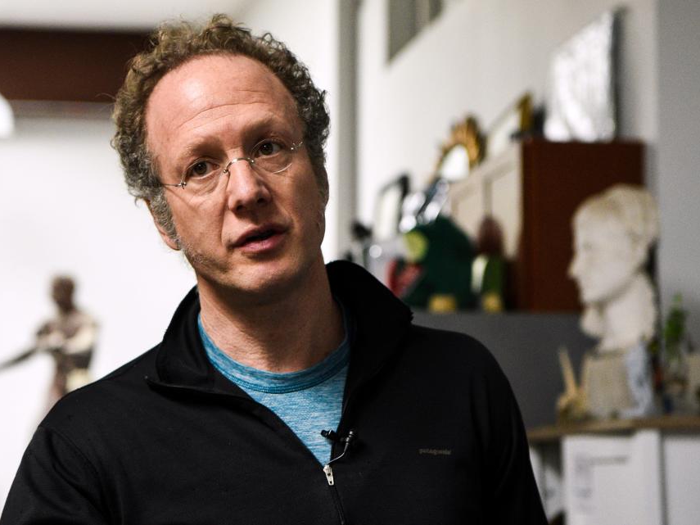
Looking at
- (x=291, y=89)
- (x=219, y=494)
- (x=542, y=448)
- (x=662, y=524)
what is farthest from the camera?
(x=542, y=448)

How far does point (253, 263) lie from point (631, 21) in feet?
9.46

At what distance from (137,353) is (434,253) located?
7344 millimetres

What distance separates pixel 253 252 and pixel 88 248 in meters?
10.2

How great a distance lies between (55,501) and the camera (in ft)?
4.98

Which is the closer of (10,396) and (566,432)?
(566,432)

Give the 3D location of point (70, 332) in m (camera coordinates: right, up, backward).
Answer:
(-2.25, -0.57, -9.72)

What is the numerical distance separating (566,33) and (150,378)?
355 centimetres

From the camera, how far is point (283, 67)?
1.89m

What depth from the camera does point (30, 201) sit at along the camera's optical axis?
11664mm

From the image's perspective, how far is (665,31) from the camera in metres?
3.99

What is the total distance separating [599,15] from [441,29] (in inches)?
97.3

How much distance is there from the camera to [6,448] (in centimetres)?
1114

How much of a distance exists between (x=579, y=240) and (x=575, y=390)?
46cm

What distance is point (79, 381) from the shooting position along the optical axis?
9338 millimetres

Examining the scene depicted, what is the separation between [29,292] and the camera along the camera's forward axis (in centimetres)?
1152

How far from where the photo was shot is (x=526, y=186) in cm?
435

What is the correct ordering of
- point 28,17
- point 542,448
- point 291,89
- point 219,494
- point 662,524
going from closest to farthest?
1. point 219,494
2. point 291,89
3. point 662,524
4. point 542,448
5. point 28,17

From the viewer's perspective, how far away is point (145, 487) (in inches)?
62.2

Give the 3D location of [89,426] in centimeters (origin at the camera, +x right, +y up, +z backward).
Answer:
(-35, -22, -161)

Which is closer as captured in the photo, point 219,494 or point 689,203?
point 219,494

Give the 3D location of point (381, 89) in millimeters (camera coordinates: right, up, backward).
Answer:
(211, 1171, -8214)

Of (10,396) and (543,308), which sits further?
(10,396)
